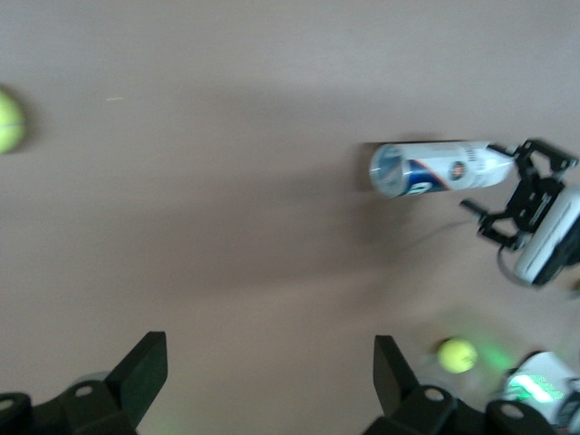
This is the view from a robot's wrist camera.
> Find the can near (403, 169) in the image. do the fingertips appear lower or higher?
lower
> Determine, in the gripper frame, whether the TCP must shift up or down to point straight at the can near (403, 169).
up
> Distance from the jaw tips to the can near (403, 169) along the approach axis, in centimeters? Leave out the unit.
29.7
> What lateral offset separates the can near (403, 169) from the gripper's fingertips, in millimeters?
right: 152
